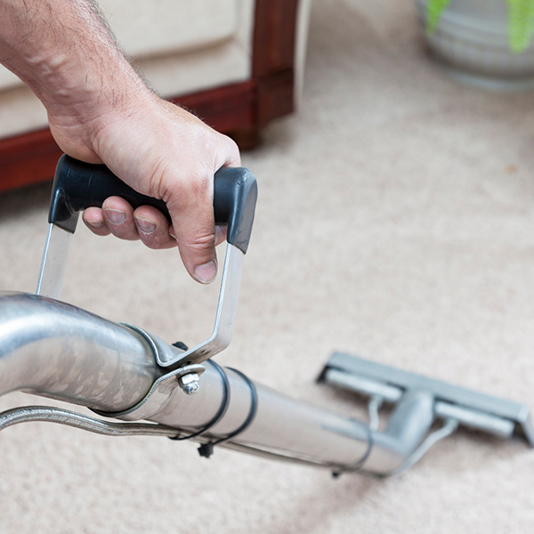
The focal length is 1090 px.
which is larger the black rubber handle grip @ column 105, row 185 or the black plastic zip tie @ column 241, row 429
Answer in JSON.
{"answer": "black rubber handle grip"}

